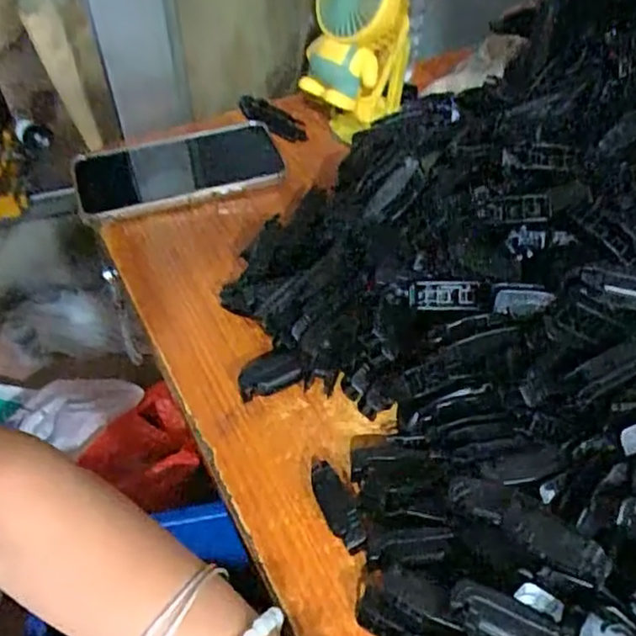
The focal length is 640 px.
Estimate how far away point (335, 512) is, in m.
0.334
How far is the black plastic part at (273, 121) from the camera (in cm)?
57.1
